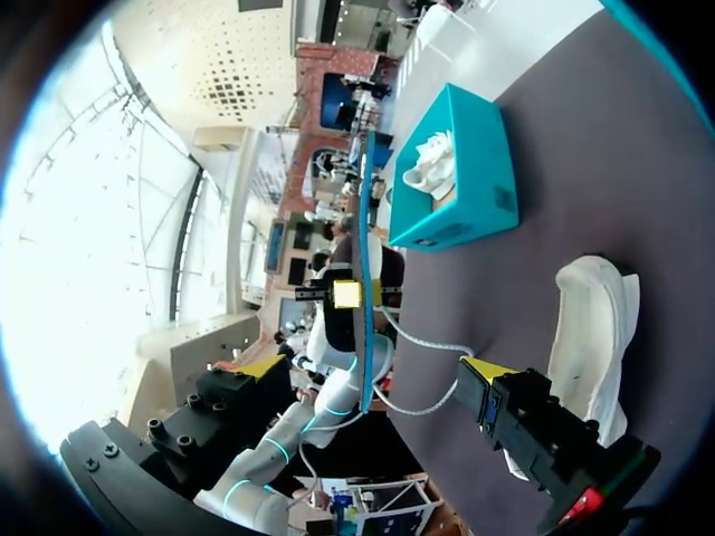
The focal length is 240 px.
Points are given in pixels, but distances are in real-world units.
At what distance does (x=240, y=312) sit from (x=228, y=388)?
8389 millimetres

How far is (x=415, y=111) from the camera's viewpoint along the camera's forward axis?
3.036 m

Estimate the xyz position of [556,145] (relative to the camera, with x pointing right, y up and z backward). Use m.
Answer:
(0.297, 0.210, -0.252)

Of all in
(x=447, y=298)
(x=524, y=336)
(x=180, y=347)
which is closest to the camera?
(x=524, y=336)

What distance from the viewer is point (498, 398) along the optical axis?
0.227 ft

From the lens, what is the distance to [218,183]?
6.098m

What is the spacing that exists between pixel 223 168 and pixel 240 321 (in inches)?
197.81

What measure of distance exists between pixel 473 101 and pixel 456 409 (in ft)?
2.208

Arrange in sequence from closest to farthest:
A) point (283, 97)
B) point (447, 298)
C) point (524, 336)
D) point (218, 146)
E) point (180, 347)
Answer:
point (524, 336) < point (447, 298) < point (180, 347) < point (283, 97) < point (218, 146)

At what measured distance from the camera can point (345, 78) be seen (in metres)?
4.595

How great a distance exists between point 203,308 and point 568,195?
8.506 metres

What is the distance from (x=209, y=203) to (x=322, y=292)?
8133mm

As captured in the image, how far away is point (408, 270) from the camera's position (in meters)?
0.881

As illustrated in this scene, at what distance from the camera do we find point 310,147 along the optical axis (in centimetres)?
576.4

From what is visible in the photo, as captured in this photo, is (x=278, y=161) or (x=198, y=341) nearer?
(x=198, y=341)

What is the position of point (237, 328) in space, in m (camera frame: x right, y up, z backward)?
(-4.384, -1.745, -6.492)

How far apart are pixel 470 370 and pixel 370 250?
66.64 inches

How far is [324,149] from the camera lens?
581.2 cm

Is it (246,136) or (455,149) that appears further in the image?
(246,136)

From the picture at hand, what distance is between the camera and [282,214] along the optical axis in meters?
6.452

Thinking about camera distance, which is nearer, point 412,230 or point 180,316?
point 412,230

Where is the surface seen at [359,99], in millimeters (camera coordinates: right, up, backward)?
(-403, 4656, -5015)

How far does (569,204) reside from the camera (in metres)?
0.245
